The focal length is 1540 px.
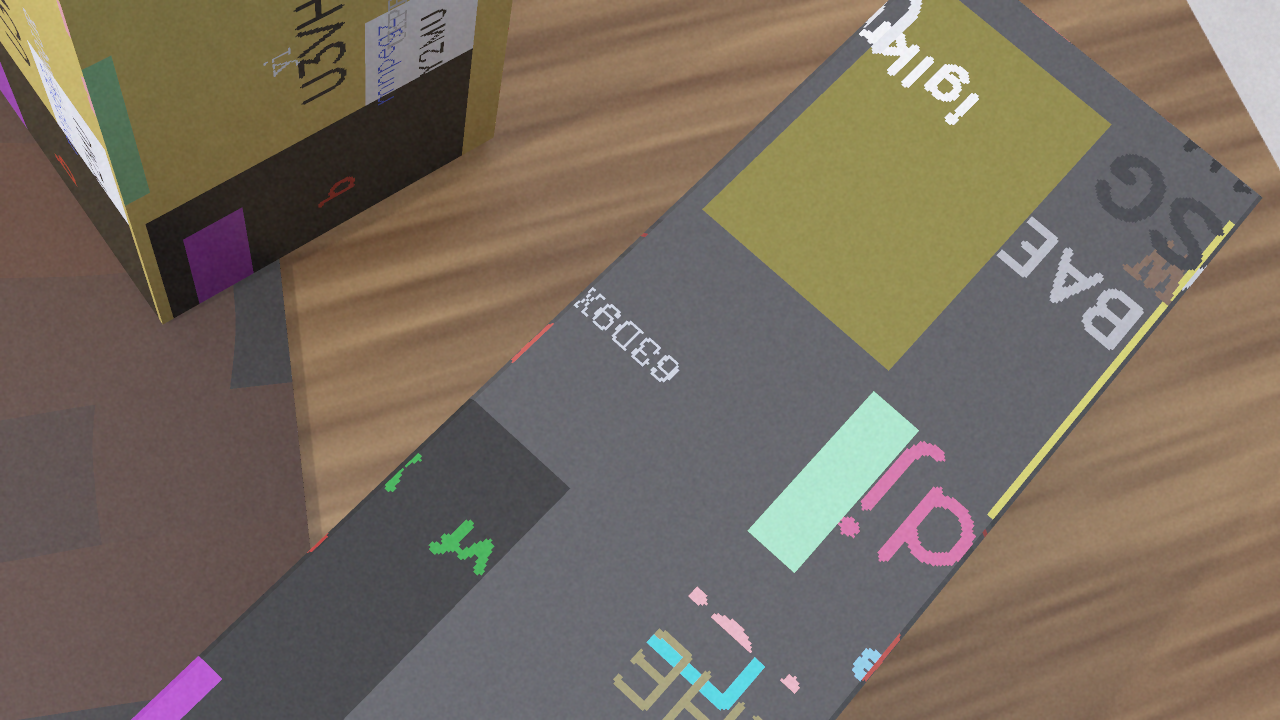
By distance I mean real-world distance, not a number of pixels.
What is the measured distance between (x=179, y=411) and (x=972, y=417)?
0.141 m

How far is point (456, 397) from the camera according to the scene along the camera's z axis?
0.945 feet

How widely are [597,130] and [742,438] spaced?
113 mm

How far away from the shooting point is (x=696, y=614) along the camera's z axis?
0.688 feet

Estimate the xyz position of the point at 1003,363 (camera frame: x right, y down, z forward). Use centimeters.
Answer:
(5.5, 0.1, 23.2)

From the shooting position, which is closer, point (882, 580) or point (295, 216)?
point (882, 580)

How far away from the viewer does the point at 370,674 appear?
0.656ft

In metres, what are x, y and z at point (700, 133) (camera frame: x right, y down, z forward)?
(0.013, -0.047, 0.318)

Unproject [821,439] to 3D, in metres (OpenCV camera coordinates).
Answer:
(0.026, 0.012, 0.223)

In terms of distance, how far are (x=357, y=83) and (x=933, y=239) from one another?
0.097 m

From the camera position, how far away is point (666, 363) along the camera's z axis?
22.3 centimetres

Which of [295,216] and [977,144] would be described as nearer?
[977,144]

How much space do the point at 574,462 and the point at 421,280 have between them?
9.2 centimetres

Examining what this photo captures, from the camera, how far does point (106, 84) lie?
0.210m

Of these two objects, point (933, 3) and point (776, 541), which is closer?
point (776, 541)

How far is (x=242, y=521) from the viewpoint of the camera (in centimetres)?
27.1

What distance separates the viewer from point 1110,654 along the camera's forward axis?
289 mm

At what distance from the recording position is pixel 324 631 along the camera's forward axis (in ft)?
0.660

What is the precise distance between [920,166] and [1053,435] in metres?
0.047

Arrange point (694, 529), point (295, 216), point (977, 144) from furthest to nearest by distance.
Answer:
point (295, 216) > point (977, 144) > point (694, 529)

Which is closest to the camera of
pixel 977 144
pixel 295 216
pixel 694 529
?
pixel 694 529

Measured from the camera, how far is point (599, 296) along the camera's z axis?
0.226 meters

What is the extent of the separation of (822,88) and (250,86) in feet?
0.293
